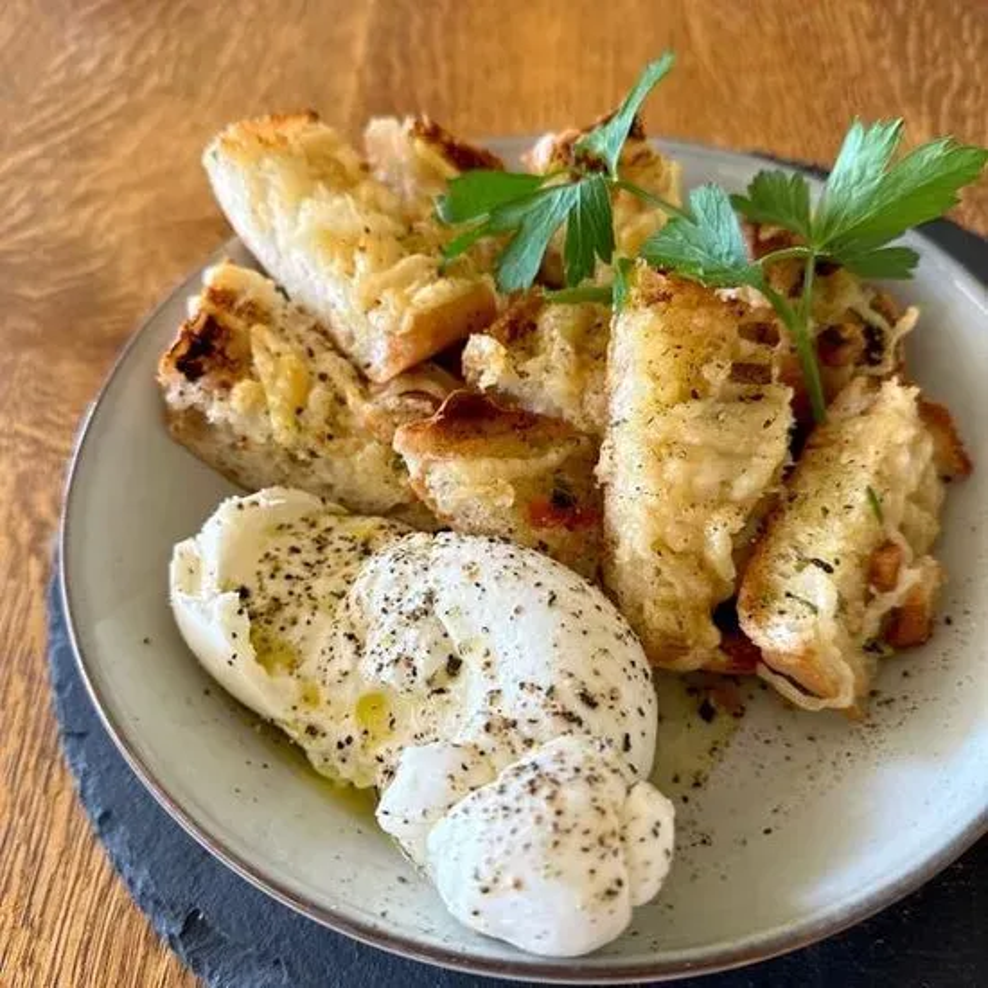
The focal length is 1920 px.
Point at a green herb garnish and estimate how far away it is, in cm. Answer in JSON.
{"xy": [552, 203], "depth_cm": 44.1}
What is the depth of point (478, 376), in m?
0.444
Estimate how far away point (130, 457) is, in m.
0.461
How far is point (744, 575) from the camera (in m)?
0.419
